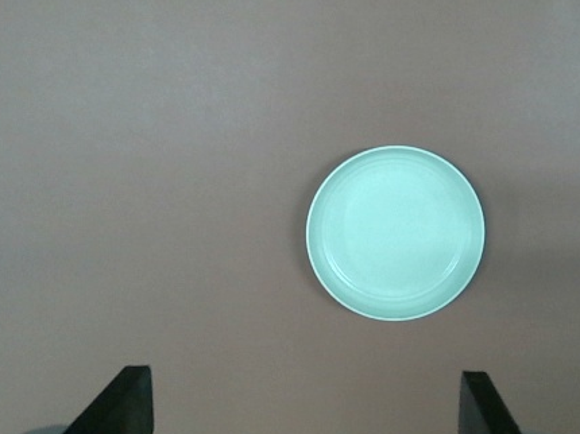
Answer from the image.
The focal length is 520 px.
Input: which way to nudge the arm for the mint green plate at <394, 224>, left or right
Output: right
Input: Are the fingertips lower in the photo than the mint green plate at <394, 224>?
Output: yes
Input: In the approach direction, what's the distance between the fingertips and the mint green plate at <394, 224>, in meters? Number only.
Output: 0.442
